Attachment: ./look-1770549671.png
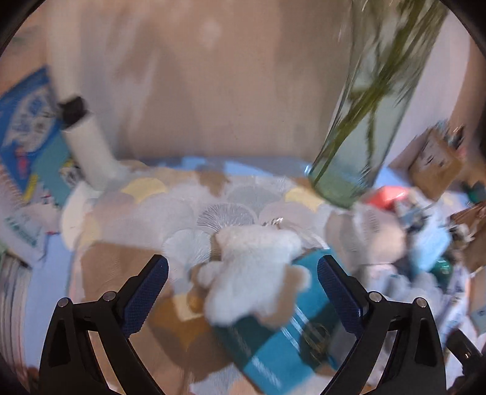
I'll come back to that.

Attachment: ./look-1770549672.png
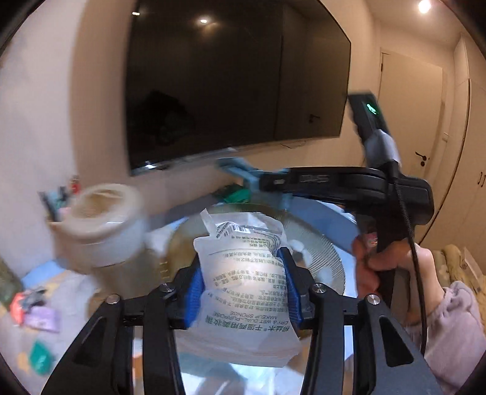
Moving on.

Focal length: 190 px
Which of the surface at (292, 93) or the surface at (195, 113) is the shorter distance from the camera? the surface at (195, 113)
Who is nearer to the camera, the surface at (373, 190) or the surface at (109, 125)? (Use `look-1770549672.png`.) the surface at (373, 190)
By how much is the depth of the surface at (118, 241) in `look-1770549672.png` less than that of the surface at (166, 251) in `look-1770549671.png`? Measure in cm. 5.5 cm
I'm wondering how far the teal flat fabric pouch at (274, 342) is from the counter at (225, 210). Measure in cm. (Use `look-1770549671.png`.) 13.0 cm
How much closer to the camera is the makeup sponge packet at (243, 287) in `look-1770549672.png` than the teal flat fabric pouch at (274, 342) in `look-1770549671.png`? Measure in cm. 2.1 cm
